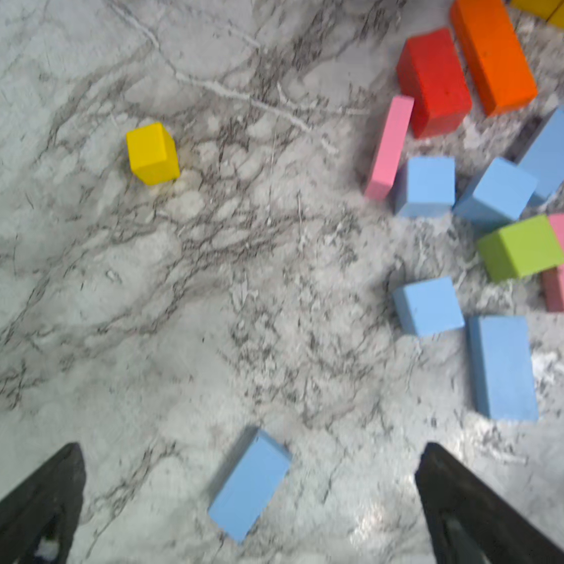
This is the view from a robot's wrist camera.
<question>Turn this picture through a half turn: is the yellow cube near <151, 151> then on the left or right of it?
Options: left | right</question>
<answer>right</answer>
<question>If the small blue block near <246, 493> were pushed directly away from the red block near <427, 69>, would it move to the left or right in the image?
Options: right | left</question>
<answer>left</answer>
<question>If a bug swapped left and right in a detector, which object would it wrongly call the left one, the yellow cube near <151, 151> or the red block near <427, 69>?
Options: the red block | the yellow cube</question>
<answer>the red block</answer>
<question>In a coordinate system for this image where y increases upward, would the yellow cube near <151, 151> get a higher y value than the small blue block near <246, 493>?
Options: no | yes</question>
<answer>yes</answer>
